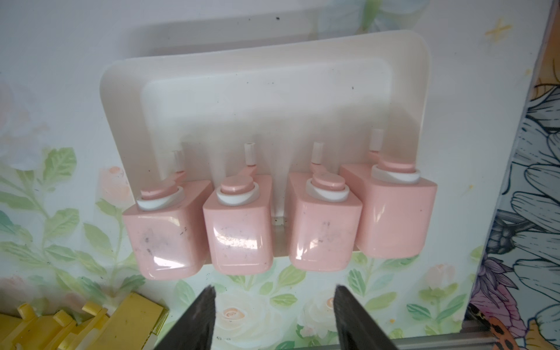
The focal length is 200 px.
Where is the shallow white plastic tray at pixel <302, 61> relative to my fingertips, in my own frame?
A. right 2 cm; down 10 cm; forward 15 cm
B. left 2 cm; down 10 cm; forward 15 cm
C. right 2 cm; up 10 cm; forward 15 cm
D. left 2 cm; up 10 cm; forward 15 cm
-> C
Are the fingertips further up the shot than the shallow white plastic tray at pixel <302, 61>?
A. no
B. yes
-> A
